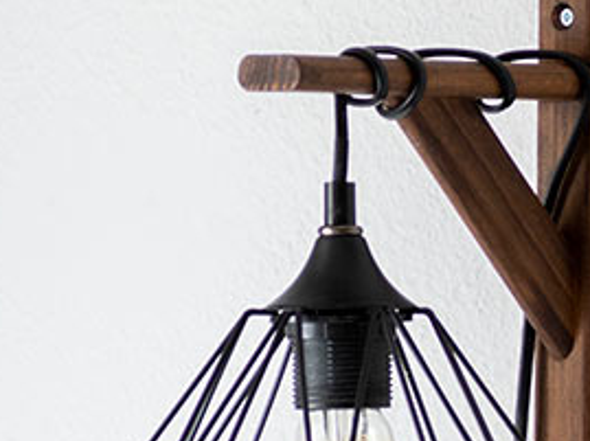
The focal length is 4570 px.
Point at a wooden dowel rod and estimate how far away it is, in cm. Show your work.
Position in the image: (400, 77)
Opposite edges: (240, 71), (573, 82)
Span in the image = sqrt((573 - 240)^2 + (82 - 71)^2) = 333 px
True span ≈ 13.3 cm
Distance = focal length * true span / span in the image = 4570 * 13.3 / 333 = 182.5 cm
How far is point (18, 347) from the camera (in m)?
2.21
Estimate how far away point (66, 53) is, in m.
2.19
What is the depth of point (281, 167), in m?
2.08
